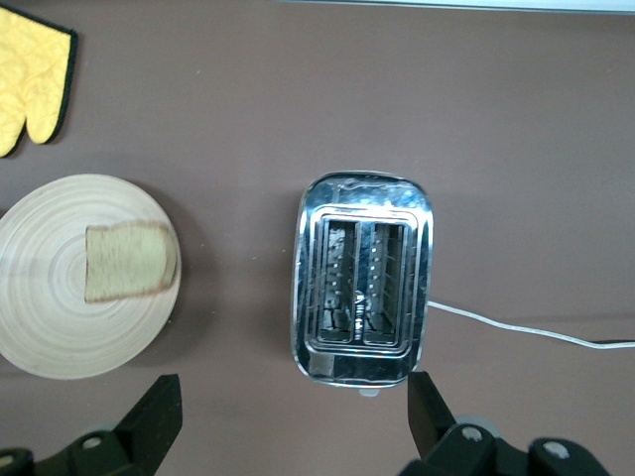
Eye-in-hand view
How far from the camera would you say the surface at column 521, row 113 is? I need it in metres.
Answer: 0.602 m
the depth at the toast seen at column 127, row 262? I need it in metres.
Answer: 0.595 m
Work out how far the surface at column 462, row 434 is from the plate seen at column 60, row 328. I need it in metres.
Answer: 0.675 m
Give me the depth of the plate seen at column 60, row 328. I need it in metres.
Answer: 0.600 m
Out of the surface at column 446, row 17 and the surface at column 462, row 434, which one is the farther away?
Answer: the surface at column 446, row 17
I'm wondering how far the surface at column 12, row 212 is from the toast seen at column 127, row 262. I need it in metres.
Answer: 0.177 m
